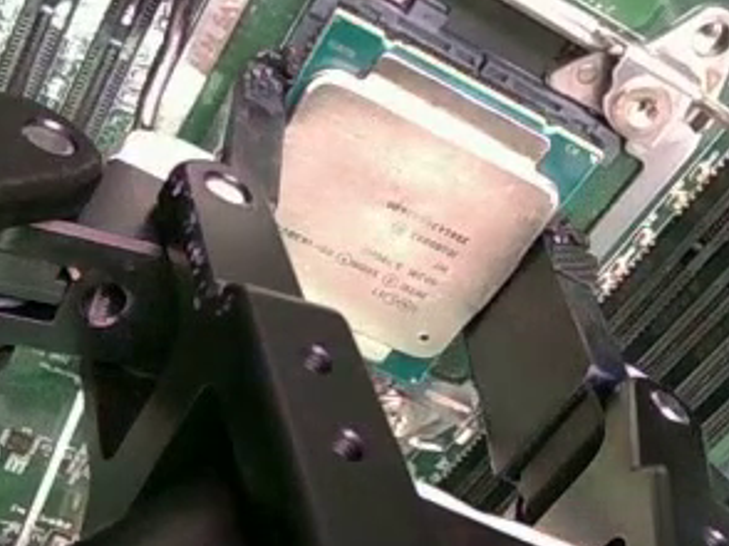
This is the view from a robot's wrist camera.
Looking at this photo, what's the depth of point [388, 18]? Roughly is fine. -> 136 mm
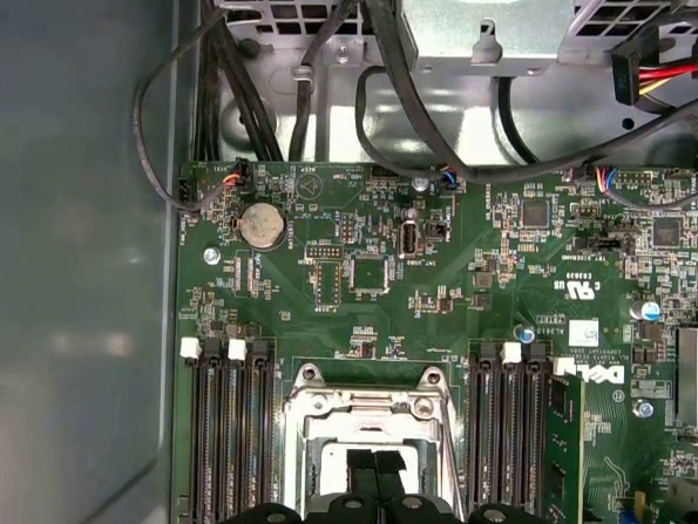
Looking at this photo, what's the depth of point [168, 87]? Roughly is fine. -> 203 mm
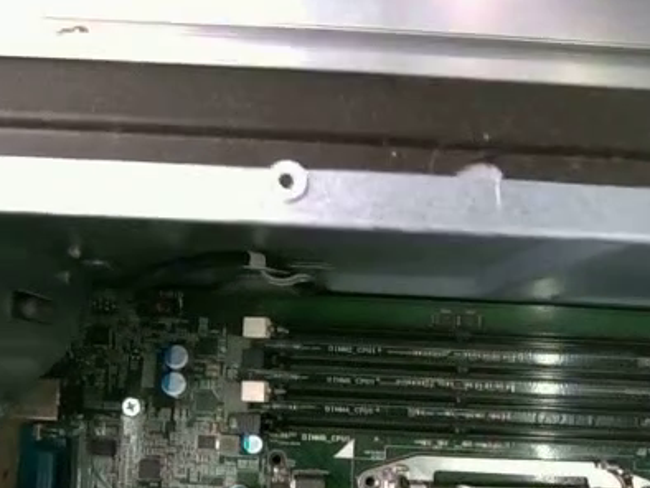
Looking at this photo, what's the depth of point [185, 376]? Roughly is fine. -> 216 mm
